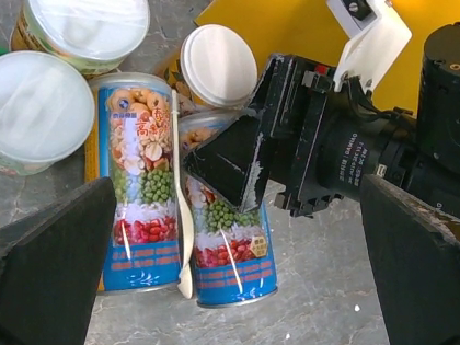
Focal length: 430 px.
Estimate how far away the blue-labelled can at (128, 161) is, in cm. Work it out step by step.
Actual size ≈ 14.1 cm
Endpoints: (124, 73), (136, 288)
Size in the image = √((136 - 124)² + (288 - 73)²) = 215 px
Depth = focal length · actual size / size in the image = 430 · 14.1 / 215 = 28.2 cm
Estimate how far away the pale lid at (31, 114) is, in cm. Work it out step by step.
Actual size ≈ 6.6 cm
Endpoints: (31, 52), (31, 162)
Size in the image = 162 - 52 = 110 px
Depth = focal length · actual size / size in the image = 430 · 6.6 / 110 = 25.8 cm
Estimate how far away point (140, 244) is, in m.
0.27
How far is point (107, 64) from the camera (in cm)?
27.5
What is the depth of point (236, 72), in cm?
33.3
